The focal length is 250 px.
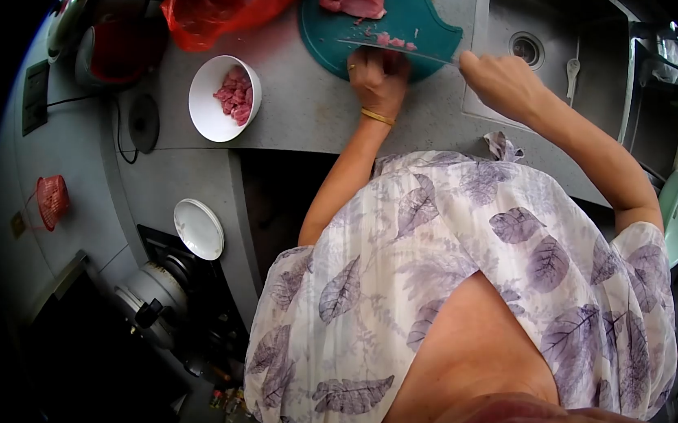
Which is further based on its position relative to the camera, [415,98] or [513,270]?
[415,98]

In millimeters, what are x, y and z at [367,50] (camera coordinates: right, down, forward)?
(32, -225, 298)

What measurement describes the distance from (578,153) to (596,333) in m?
0.199

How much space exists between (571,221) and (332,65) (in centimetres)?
39.7

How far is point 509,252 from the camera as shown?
0.505 ft

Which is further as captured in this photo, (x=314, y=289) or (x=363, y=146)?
(x=363, y=146)

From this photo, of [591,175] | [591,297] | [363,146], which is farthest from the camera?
[363,146]

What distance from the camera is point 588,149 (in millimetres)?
162

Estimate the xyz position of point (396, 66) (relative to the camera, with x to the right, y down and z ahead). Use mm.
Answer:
(77, -215, 318)

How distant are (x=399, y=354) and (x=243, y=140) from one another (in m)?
0.478

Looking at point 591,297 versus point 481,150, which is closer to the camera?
point 591,297

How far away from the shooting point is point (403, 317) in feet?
0.475

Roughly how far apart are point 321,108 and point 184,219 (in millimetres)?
481

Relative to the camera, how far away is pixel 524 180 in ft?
0.613

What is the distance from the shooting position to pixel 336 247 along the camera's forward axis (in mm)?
217

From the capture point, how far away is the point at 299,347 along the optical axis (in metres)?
0.164

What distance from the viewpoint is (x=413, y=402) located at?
10.9 centimetres

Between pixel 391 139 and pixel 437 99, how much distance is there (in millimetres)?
106

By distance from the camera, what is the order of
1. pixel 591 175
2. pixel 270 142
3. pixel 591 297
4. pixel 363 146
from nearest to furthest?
pixel 591 297, pixel 591 175, pixel 363 146, pixel 270 142

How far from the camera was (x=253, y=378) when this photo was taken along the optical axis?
163mm

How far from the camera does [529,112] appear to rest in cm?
19.7

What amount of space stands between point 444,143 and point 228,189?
465 millimetres

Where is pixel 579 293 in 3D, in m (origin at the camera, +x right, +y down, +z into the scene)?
(0.158, 0.054, 0.102)
